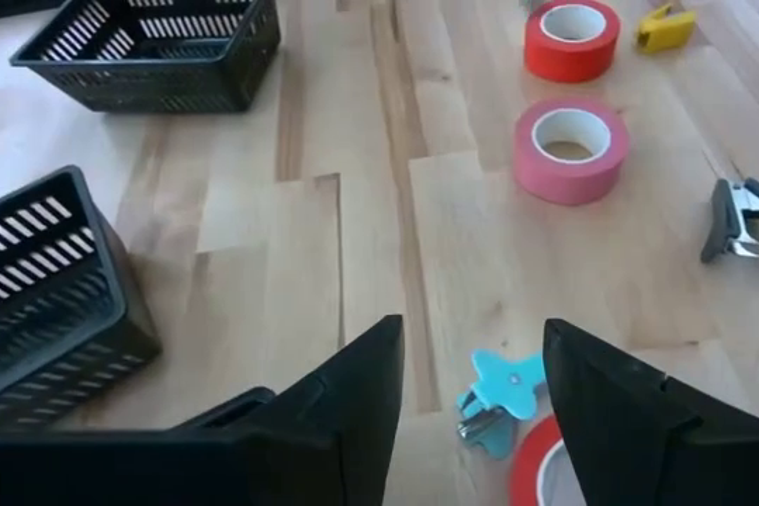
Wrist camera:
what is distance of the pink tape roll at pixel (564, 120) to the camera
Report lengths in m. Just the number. 0.268
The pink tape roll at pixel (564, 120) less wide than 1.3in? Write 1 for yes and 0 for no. 0
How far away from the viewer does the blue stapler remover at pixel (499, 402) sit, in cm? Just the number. 16.7
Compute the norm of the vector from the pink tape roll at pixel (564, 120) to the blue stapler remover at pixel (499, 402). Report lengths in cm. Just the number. 17.6
